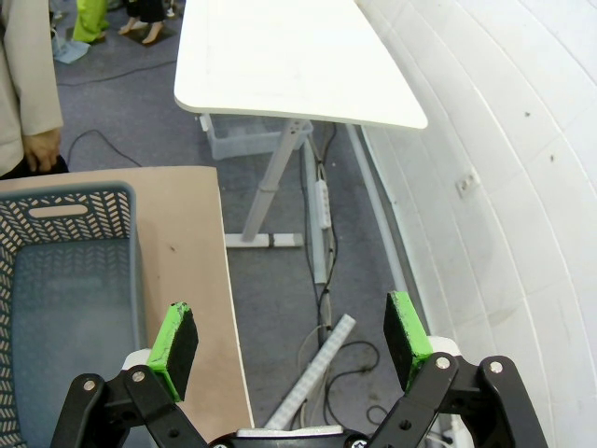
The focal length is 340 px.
**Question:** I'd like the distance from the camera to point (127, 224).
**Answer:** Approx. 0.40 m.

**Question:** I'd like the distance from the camera to point (173, 138).
**Answer:** Approx. 1.61 m.

**Question:** I'd like the distance from the camera to point (506, 181).
**Answer:** Approx. 1.04 m.

**Question:** I'd like the distance from the camera to point (535, 50).
**Answer:** Approx. 0.82 m.

**Question:** I'd like the distance from the camera to point (458, 112).
**Answer:** Approx. 1.22 m.

**Question:** I'd like the distance from the camera to point (428, 92).
**Answer:** Approx. 1.37 m.

**Question:** Estimate depth: point (300, 285).
**Answer:** Approx. 1.47 m.

**Question:** I'd like to know the distance between point (458, 112) and point (535, 50).
**Answer:** Approx. 0.44 m.

